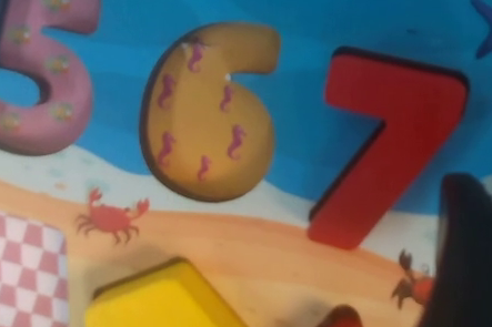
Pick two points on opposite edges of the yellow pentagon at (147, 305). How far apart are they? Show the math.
True size ≈ 3.0 cm
Edges: (90, 305), (229, 305)
Apparent size = 229 - 90 = 139 px
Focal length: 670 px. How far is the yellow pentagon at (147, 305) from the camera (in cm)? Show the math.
Depth = focal length · true size / apparent size = 670 · 3.0 / 139 = 14.5 cm
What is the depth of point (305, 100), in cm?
13.8
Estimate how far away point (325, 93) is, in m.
0.132
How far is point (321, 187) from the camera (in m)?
0.140
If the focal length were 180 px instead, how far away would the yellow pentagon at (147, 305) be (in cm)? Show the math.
Depth = focal length · true size / apparent size = 180 · 3.0 / 139 = 3.9 cm
